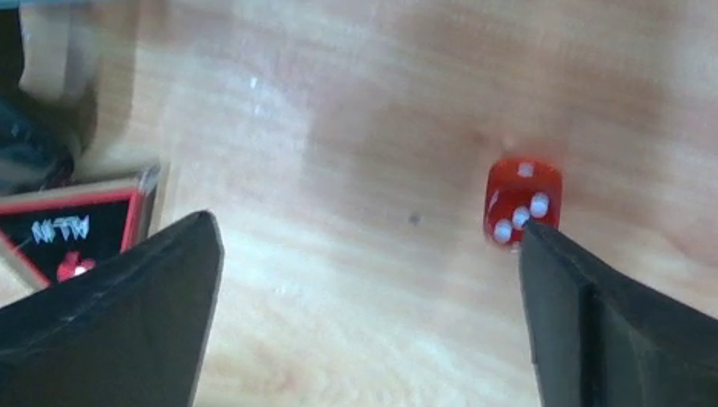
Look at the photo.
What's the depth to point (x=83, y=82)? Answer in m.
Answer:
0.187
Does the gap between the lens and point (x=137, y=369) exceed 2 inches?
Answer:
yes
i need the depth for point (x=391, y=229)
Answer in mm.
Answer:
181
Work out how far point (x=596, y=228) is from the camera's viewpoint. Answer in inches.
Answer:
6.5
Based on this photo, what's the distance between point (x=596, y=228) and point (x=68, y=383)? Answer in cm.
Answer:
12.6
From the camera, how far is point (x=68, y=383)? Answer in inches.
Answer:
3.4
